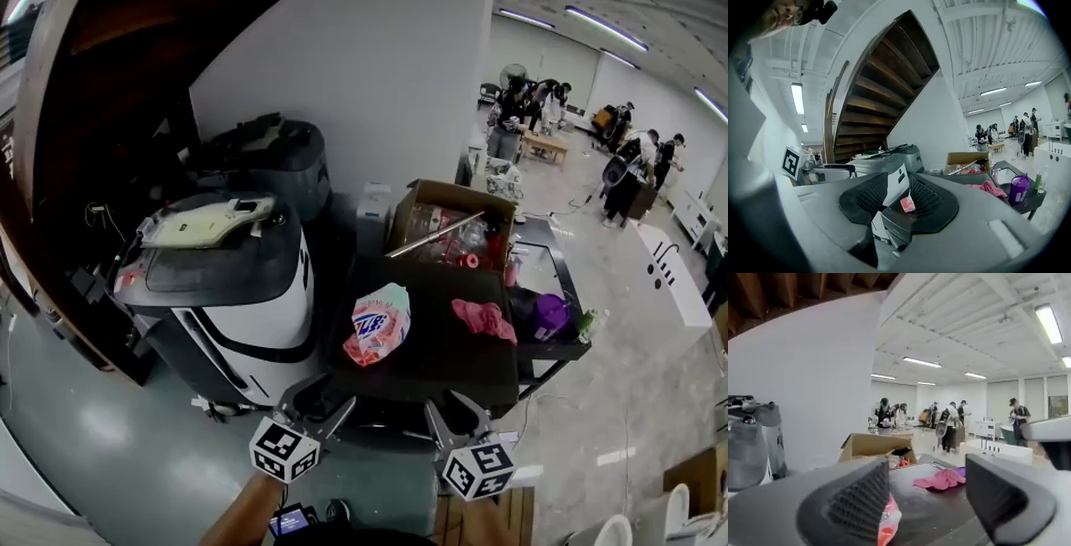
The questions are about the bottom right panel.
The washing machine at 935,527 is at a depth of 0.38 metres.
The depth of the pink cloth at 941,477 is 0.62 metres.
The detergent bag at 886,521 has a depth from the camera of 0.32 metres.
